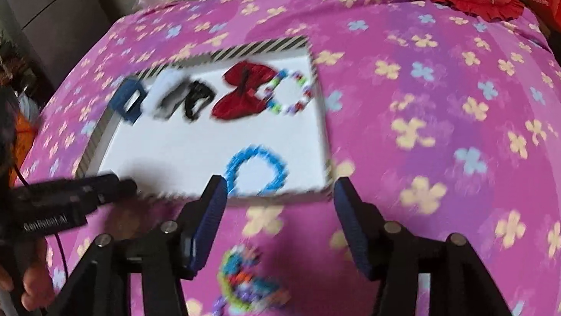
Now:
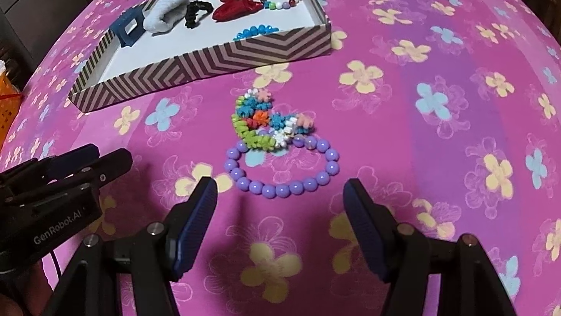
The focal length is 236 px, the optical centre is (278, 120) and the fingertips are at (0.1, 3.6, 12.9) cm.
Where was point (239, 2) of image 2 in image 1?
[240, 96]
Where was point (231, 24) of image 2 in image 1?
[230, 130]
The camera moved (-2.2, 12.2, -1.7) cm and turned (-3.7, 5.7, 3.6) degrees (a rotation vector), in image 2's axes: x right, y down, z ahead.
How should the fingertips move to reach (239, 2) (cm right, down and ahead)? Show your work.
Same point in image 1: (240, 96)
Lens distortion: too large to triangulate
Depth ~ 28.8 cm
Right of the camera ~ -5.3 cm
Down from the camera ~ -16.0 cm
Offset = (right, down, depth) - fingertips = (-5.3, -16.0, 28.8) - (0.1, 3.6, 12.9) = (-5.4, -19.6, 15.9) cm
Between the fingers? no
